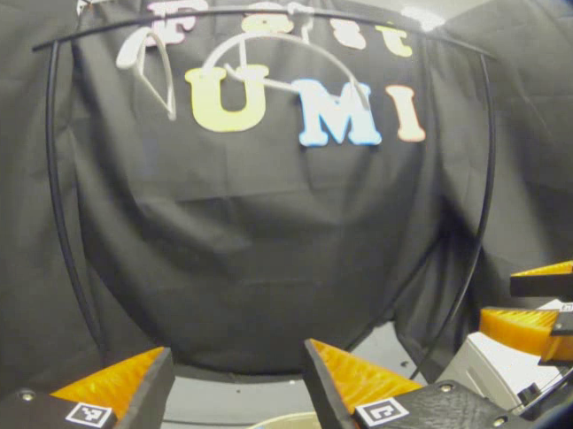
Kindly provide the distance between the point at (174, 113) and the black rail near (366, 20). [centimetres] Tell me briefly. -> Around 85.0 cm, point to point.
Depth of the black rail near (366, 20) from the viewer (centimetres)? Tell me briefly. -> Roughly 40.7 cm.
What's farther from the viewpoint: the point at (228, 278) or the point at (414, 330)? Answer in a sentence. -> I'd go with the point at (414, 330).
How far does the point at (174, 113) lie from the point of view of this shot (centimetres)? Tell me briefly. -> Close to 99.8 cm.
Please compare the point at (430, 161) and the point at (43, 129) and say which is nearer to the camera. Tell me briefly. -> The point at (43, 129), I think.
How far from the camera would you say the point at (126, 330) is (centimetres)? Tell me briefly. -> About 105.5 cm from the camera.
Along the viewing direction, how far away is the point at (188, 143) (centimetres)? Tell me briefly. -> Looks like 101.6 cm.
